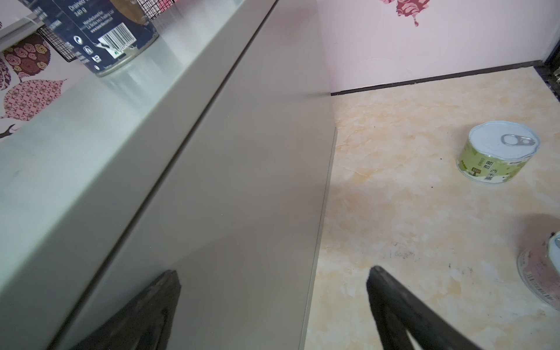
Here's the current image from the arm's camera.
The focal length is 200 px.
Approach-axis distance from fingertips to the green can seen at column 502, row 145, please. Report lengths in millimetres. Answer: 210 mm.
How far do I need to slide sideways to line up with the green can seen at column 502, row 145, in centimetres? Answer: Right: 35.0 cm.
